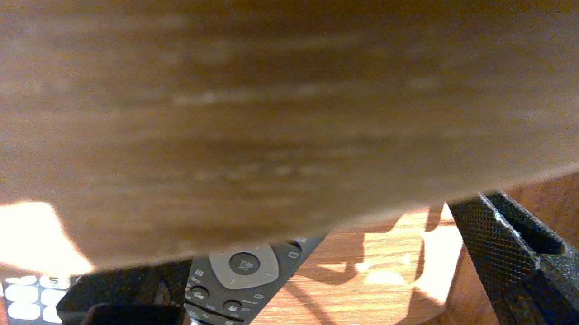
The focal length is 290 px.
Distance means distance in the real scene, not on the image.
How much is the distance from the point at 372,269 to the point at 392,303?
That's roughly 30 millimetres.
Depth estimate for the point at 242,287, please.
Somewhere near 139 millimetres.
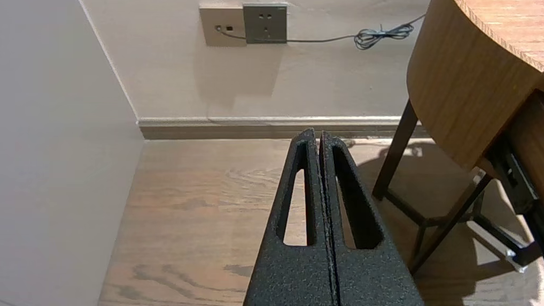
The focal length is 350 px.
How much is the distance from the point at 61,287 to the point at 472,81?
That's roughly 639 millimetres.
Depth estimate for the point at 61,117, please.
Somewhere near 569 millimetres.
